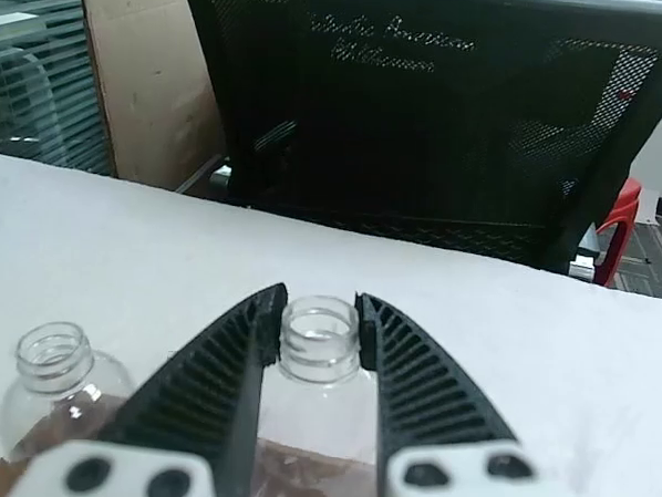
Relative to the camera, the spot at (479, 187) sits at a depth of 53.5 cm.
Relative to the camera, the spot at (159, 27) sits at a depth of 92.9 cm.
Relative to the camera, the spot at (140, 100) sits at a depth of 94.2 cm.
Relative to the camera, the spot at (412, 396) sits at a depth of 9.8 cm.
Relative to the camera, the spot at (393, 269) sits at a depth of 40.5 cm.
